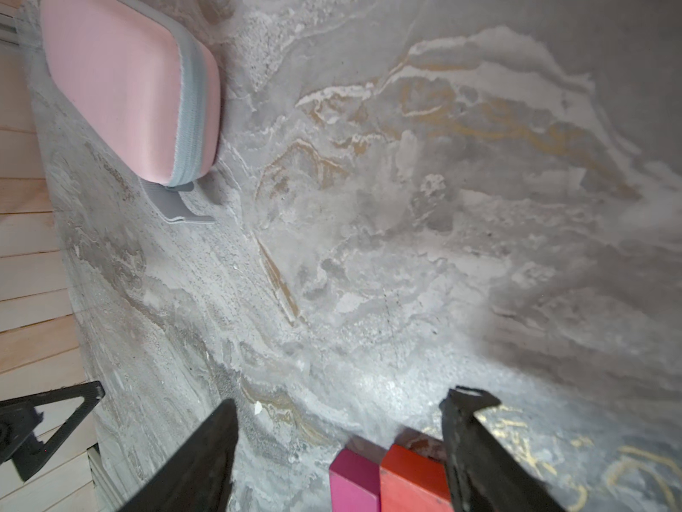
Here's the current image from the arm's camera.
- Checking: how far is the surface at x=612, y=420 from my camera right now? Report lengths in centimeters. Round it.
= 9
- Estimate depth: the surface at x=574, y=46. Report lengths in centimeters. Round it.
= 8
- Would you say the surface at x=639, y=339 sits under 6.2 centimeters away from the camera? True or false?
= False
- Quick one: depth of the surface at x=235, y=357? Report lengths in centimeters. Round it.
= 22
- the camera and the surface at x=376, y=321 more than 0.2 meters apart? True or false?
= False
